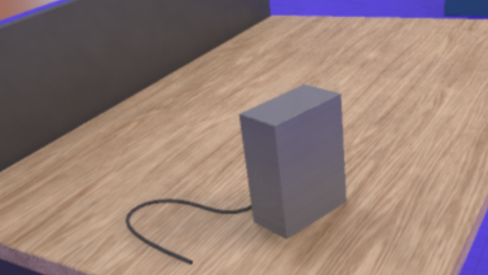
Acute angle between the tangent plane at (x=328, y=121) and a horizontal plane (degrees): 90°
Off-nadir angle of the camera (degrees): 65°
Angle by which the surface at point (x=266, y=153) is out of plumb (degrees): 0°
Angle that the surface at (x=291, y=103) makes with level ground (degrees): 0°
